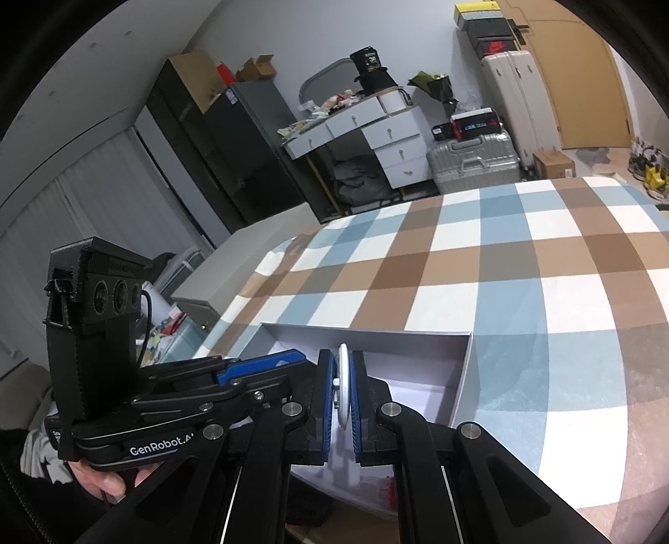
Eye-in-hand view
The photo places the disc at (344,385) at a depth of 10.1 centimeters.
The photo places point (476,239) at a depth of 27.2 centimeters.
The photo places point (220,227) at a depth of 278.7 centimeters.
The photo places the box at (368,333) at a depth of 15.9 centimeters.
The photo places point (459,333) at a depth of 12.2 centimeters.
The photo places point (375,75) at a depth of 114.0 centimeters.
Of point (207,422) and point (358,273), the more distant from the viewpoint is point (358,273).
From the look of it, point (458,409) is 9.5 centimeters from the camera.
